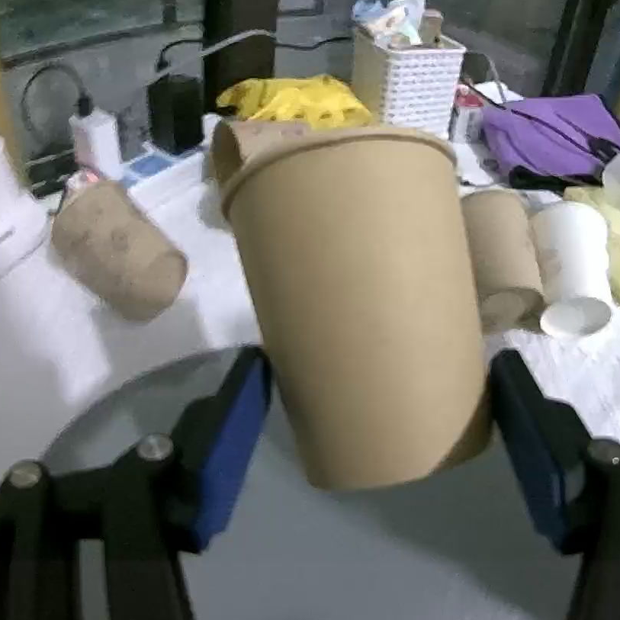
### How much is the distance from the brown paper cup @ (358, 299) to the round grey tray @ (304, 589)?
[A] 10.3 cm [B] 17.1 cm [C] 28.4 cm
B

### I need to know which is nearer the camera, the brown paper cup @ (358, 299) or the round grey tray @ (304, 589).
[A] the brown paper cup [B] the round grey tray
A

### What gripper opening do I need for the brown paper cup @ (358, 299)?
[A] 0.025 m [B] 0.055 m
B

